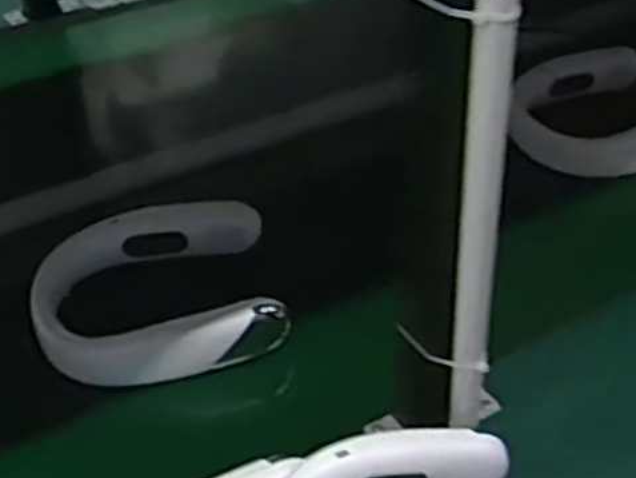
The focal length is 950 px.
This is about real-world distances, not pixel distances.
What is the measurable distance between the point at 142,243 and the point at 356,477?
15.41 inches

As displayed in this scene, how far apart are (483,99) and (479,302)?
165 millimetres

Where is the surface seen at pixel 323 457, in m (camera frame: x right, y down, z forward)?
(0.003, 0.138, 0.599)

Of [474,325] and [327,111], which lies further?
[327,111]

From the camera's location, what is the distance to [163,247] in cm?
91.5

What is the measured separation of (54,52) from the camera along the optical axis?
145.4 centimetres

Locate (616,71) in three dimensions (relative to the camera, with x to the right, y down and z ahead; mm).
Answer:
(349, -195, 1100)

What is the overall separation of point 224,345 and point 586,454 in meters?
0.323

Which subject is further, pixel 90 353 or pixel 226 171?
pixel 226 171

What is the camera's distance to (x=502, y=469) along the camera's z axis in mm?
656

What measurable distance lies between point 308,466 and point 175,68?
1.938 m

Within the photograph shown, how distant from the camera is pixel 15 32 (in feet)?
4.642

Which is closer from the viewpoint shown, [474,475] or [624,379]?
[474,475]

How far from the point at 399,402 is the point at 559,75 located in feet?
1.636

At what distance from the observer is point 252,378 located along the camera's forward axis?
2.847 feet

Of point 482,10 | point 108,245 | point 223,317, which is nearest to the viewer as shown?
point 482,10

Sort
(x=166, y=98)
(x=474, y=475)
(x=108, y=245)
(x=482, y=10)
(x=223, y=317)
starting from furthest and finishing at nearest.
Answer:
(x=166, y=98)
(x=108, y=245)
(x=223, y=317)
(x=474, y=475)
(x=482, y=10)

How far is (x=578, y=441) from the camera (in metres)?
0.822

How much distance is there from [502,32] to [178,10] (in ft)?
3.489

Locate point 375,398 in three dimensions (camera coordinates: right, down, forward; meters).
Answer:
(0.046, 0.129, 0.766)

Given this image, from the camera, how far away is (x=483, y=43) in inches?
19.19

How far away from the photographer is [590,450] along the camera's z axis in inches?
31.94

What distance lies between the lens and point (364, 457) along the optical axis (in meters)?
0.607
